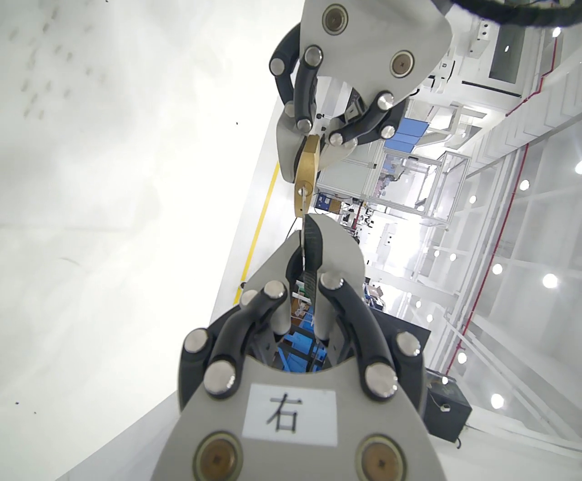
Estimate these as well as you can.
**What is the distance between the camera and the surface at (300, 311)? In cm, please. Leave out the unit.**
305.5

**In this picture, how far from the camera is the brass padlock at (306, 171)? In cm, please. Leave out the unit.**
12.8

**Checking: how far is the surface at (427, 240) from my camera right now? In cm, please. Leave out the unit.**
606.5

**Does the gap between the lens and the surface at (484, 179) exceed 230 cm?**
yep

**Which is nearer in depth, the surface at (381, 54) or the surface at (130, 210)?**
surface at (381, 54)

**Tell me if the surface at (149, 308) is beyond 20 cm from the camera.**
yep

